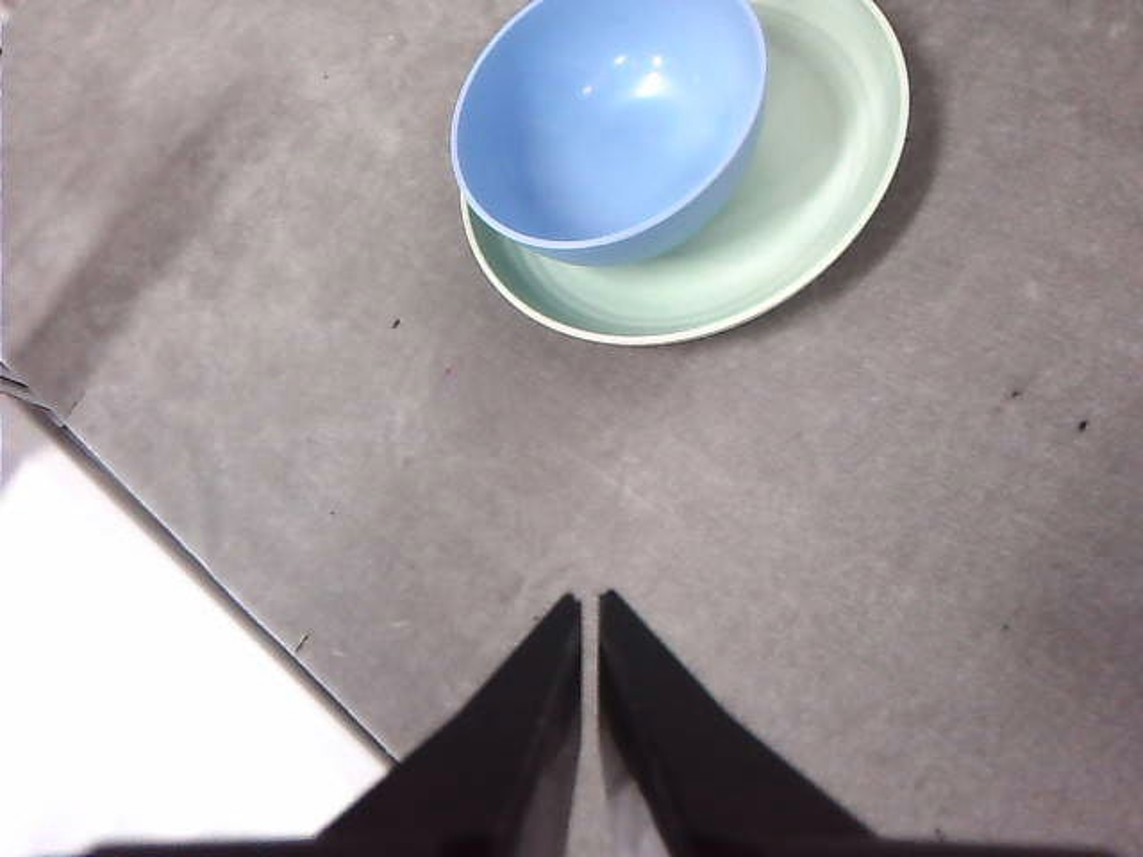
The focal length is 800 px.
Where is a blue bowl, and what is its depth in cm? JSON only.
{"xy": [609, 116], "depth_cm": 38.2}
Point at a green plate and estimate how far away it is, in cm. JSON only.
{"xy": [831, 141], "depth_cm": 34.5}
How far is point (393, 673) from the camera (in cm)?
34.7
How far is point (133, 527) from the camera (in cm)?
42.2
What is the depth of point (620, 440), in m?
0.345
